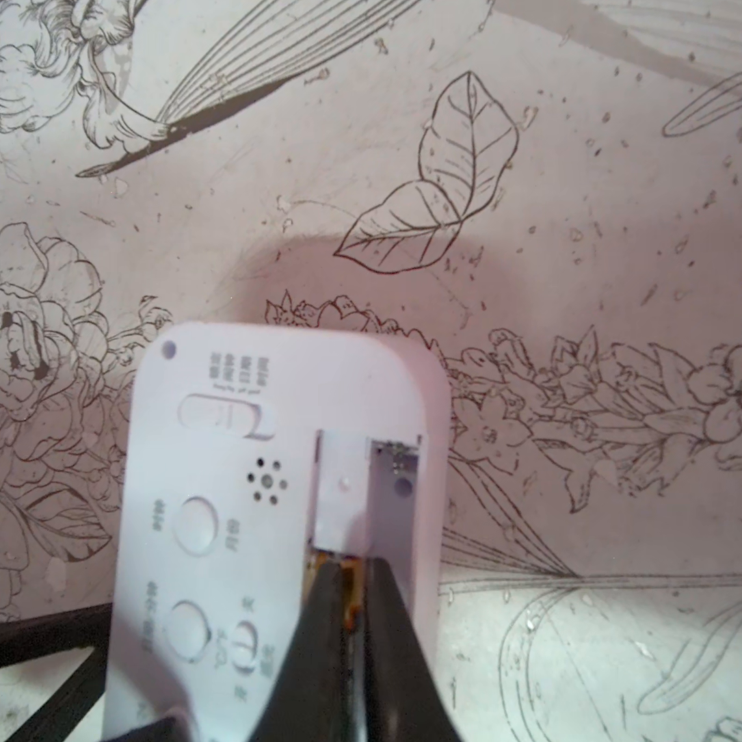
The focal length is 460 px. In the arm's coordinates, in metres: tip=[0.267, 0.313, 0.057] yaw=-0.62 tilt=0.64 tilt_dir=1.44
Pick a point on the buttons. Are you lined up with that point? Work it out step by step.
Buttons: pixel (198, 524)
Spot straight below the gripper: (404, 521)
Offset right in the image ≈ -0.038 m
Offset up in the image ≈ 0.008 m
Image right, in the arm's axes = (cos(yaw), sin(yaw)) = (cos(-0.62), sin(-0.62)) = (0.814, -0.581)
Image up, in the arm's axes = (-sin(yaw), cos(yaw)) = (0.581, 0.814)
Move = offset right · image right + offset up · image up = -0.038 · (0.814, -0.581) + 0.008 · (0.581, 0.814) = (-0.026, 0.029) m
New position = tip + move = (0.267, 0.313) + (-0.026, 0.029) = (0.241, 0.342) m
Length of the move = √((-0.026)² + 0.029²) = 0.039 m
Lined up (within 0.02 m)? 0.039 ≥ 0.02, so no
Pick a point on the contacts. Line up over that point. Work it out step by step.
Contacts: pixel (396, 453)
Spot straight below the gripper: (404, 521)
Offset right in the image ≈ 0.008 m
Offset up in the image ≈ 0.025 m
Image right, in the arm's axes = (cos(yaw), sin(yaw)) = (cos(-0.62), sin(-0.62)) = (0.814, -0.581)
Image up, in the arm's axes = (-sin(yaw), cos(yaw)) = (0.581, 0.814)
Move = offset right · image right + offset up · image up = 0.008 · (0.814, -0.581) + 0.025 · (0.581, 0.814) = (0.021, 0.016) m
New position = tip + move = (0.267, 0.313) + (0.021, 0.016) = (0.288, 0.329) m
Length of the move = √(0.021² + 0.016²) = 0.026 m
Already lined up (within 0.02 m)? 0.026 ≥ 0.02, so no
